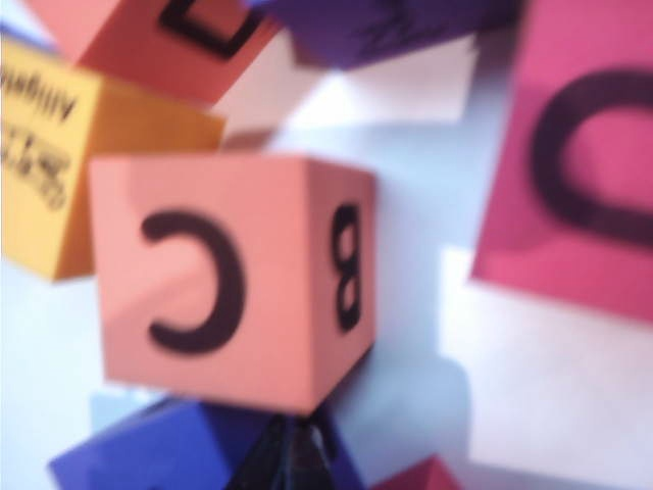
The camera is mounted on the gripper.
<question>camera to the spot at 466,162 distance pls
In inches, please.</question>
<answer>4.8 in</answer>
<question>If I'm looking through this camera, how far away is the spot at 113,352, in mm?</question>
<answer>103 mm</answer>
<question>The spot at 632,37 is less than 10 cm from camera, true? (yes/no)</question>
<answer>yes</answer>
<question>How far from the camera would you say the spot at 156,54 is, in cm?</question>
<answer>11.1 cm</answer>
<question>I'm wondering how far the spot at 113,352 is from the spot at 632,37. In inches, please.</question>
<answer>4.4 in</answer>
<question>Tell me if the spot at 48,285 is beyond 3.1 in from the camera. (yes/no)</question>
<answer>yes</answer>
